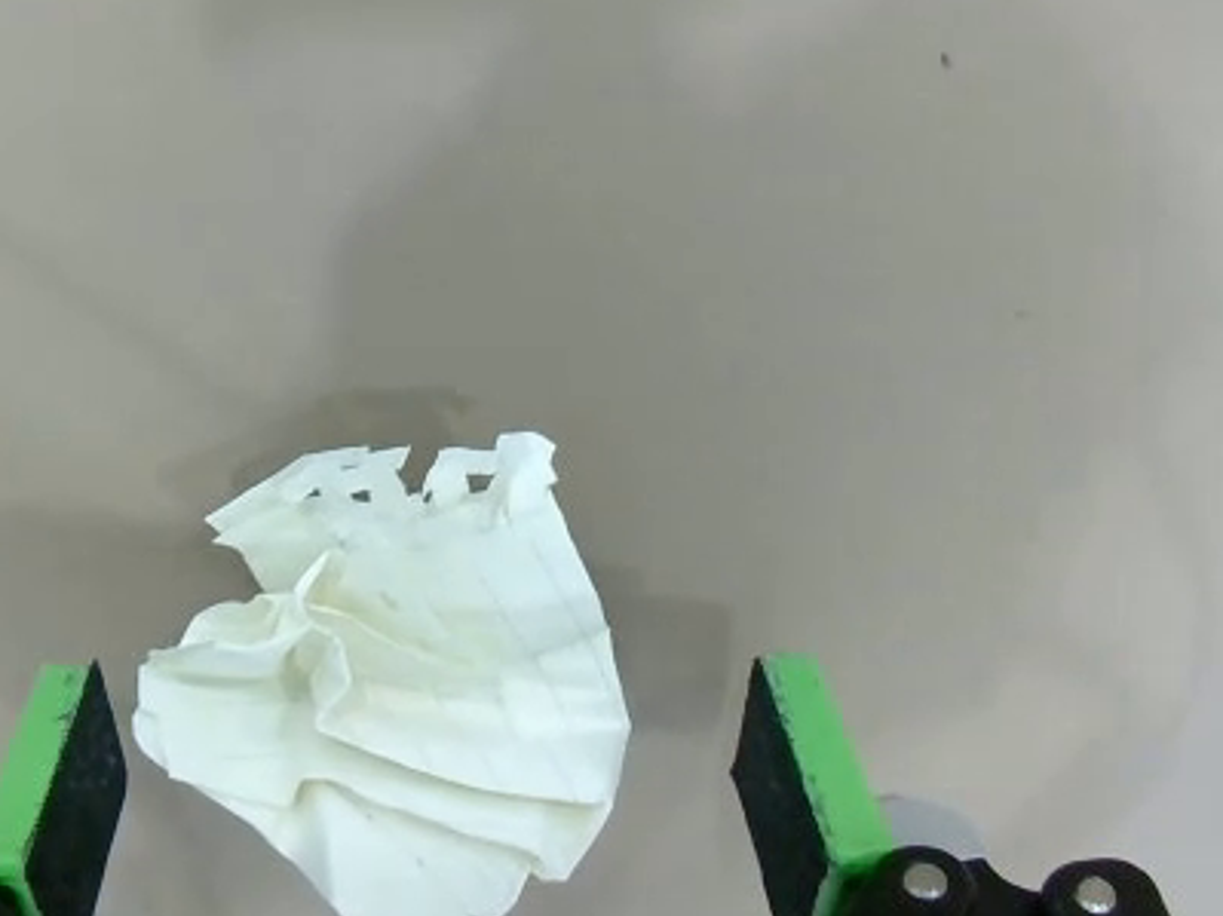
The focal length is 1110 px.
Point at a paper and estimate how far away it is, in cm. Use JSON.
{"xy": [406, 712], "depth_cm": 12.9}
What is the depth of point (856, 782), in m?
0.10
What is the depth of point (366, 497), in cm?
13.3
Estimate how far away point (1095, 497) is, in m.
0.14
